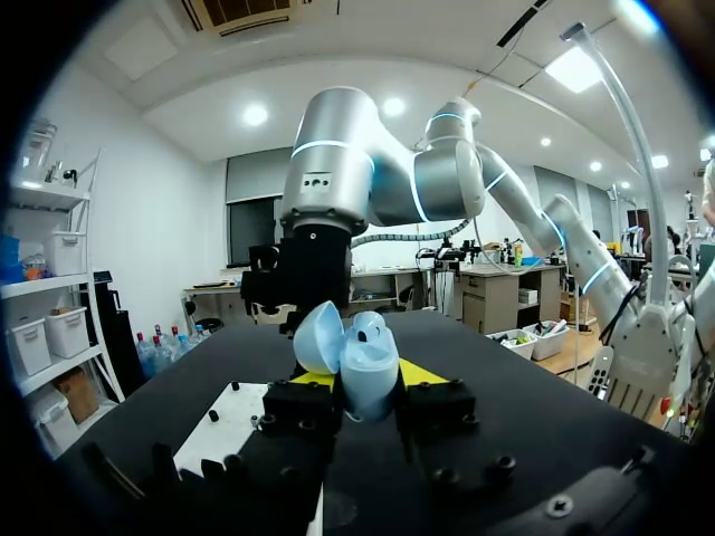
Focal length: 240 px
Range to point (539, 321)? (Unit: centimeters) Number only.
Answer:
171.3
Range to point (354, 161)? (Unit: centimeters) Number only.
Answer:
21.5
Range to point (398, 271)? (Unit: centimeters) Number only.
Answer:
249.1
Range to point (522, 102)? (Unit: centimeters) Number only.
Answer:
152.8
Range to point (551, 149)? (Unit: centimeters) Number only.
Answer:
237.4
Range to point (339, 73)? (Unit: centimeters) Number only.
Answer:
142.8
